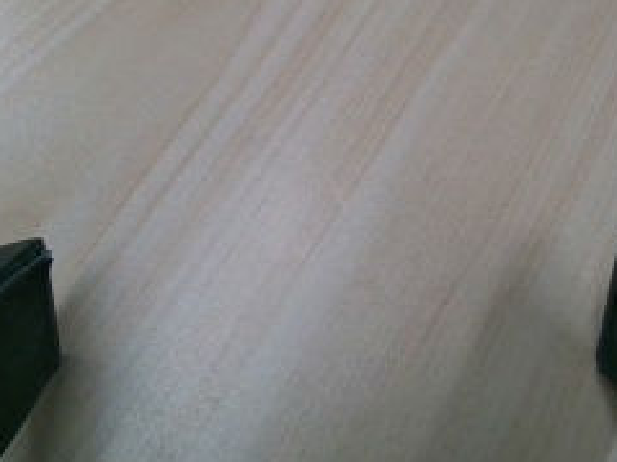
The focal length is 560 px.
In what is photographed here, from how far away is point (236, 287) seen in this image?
10.3 cm

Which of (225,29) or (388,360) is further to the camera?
(225,29)

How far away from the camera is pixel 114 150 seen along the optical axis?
0.114m

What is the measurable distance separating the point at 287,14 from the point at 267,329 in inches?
3.05

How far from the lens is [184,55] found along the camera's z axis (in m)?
0.127

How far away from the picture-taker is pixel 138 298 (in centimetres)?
10.1

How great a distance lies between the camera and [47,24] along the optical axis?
12.9 centimetres

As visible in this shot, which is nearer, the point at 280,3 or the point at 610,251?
the point at 610,251

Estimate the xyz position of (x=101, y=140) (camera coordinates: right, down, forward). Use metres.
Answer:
(-0.044, -0.019, 0.115)

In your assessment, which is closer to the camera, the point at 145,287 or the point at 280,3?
the point at 145,287

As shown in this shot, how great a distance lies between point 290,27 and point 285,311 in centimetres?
7.0

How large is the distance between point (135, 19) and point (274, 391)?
0.093m

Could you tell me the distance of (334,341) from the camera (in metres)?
0.100

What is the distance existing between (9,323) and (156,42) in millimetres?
81

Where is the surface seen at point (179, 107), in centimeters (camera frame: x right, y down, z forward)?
(-2.8, -2.7, 12.0)

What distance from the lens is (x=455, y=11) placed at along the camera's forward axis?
0.137 m

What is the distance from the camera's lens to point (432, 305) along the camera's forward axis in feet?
0.341

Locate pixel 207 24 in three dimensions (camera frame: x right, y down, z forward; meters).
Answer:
(-0.024, -0.049, 0.131)

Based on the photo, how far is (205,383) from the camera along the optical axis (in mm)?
96

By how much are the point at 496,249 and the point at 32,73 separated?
10.7 cm

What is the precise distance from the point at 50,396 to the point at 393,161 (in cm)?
7.9
